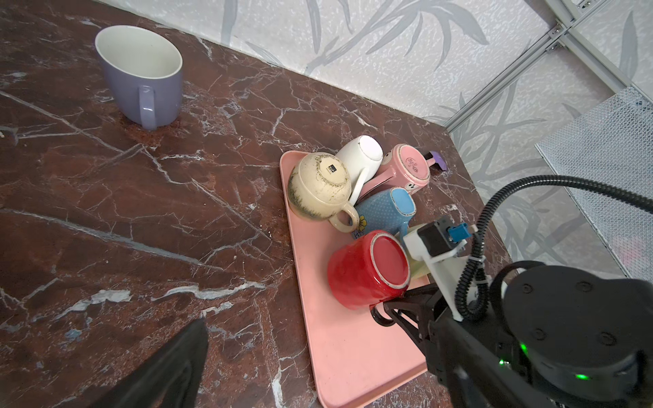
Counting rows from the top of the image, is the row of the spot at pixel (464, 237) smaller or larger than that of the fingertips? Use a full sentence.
The row number is smaller for the spot at pixel (464, 237).
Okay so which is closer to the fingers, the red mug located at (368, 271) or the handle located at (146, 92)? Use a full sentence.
Of the red mug located at (368, 271) and the handle located at (146, 92), the one closer to the gripper's fingertips is the red mug.
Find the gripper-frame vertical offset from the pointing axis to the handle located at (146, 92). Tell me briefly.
You'd move 7.6 cm up.
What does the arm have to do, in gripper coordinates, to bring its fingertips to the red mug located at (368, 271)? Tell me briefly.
Shift 5.6 cm right, 11.0 cm down and 15.7 cm forward.
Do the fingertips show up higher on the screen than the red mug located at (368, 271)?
No.
